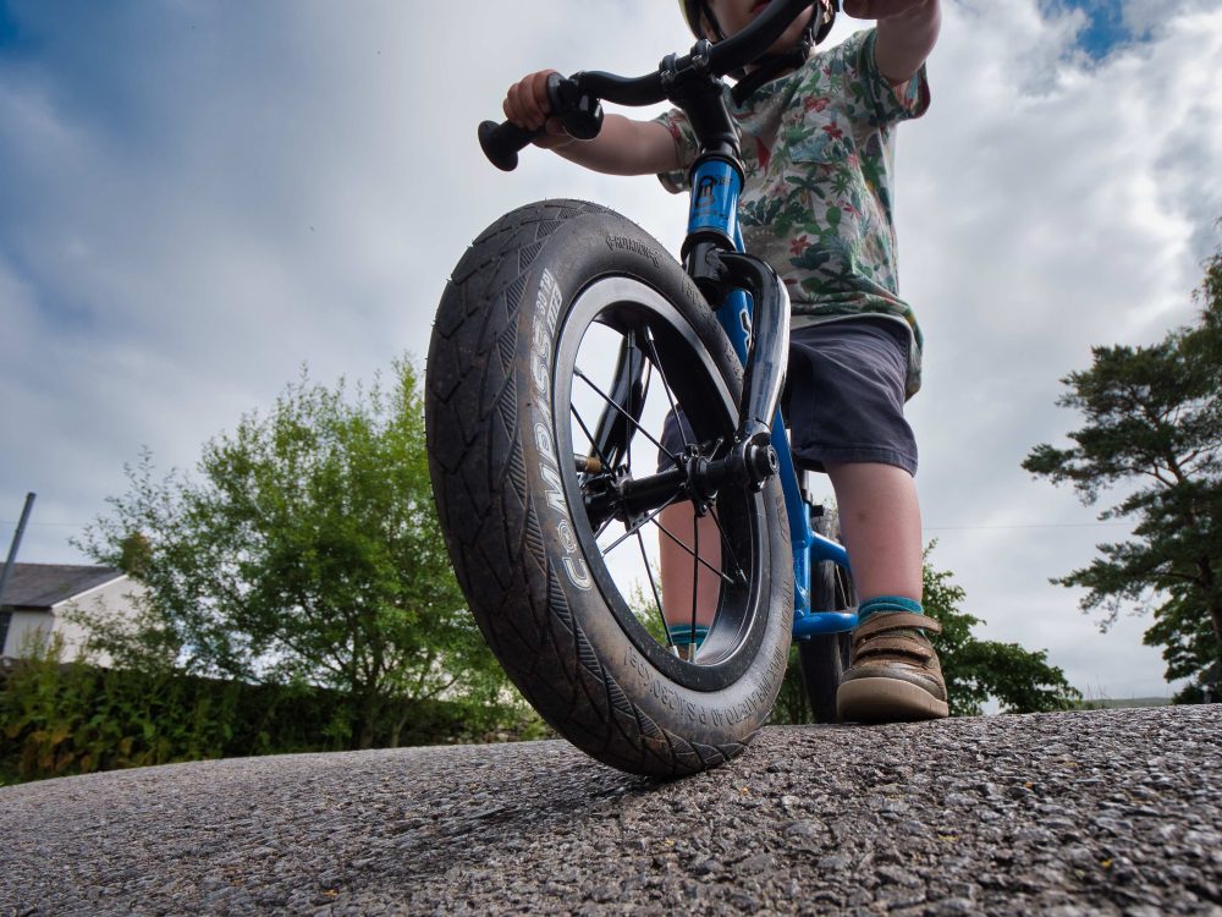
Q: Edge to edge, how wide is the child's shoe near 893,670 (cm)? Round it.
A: about 7cm
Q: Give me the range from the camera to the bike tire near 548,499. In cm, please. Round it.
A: about 43cm
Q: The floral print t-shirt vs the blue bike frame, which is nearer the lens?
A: the blue bike frame
